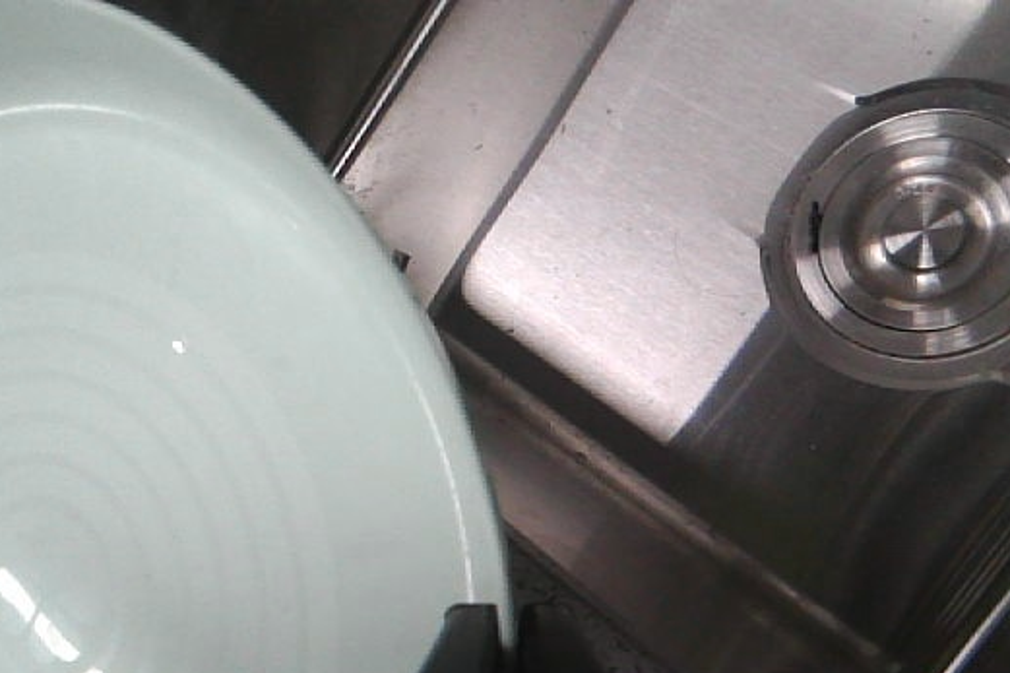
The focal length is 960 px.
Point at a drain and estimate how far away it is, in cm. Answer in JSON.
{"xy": [929, 227], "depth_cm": 43.3}
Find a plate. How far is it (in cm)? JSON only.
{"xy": [192, 505], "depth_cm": 14.1}
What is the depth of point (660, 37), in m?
0.48
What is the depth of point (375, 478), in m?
0.13
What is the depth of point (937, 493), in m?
0.42
